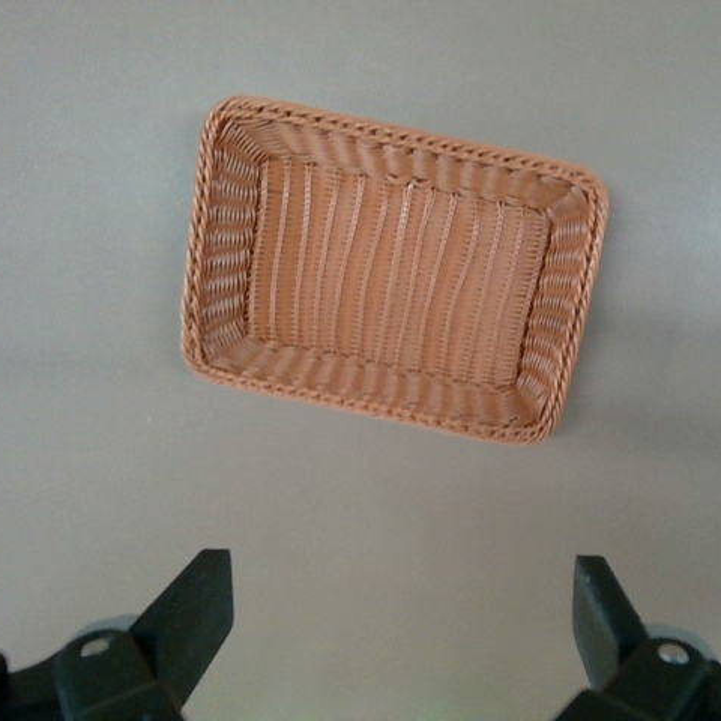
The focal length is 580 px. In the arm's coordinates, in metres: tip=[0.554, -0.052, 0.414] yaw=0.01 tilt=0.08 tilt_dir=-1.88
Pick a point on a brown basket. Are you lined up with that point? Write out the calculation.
Brown basket: pixel (391, 271)
Where the gripper would land: (440, 359)
Gap right in the image ≈ -0.045 m
Gap up in the image ≈ 0.086 m
Image right, in the arm's axes = (cos(yaw), sin(yaw)) = (cos(0.01), sin(0.01)) = (1.000, 0.010)
Image up, in the arm's axes = (-sin(yaw), cos(yaw)) = (-0.010, 1.000)
Move = gap right × image right + gap up × image up = -0.045 × (1.000, 0.010) + 0.086 × (-0.010, 1.000) = (-0.046, 0.086) m
Target = tip + move = (0.554, -0.052) + (-0.046, 0.086) = (0.508, 0.034) m
Distance to move = √((-0.046)² + 0.086²) = 0.098 m
Lined up (within 0.02 m)? 0.098 ≥ 0.02, so no
